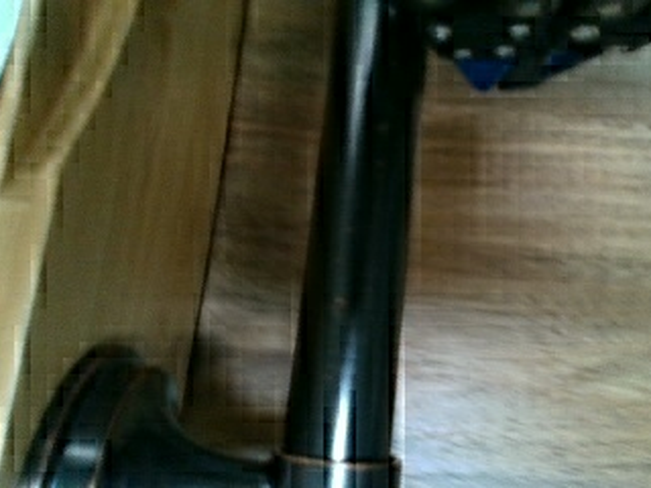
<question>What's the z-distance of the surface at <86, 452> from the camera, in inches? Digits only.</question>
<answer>4.4</answer>
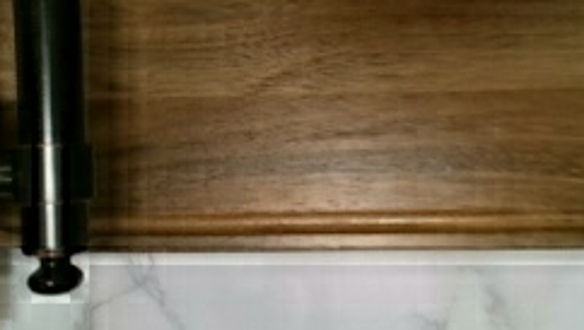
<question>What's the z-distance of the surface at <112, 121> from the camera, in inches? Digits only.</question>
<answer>12.6</answer>
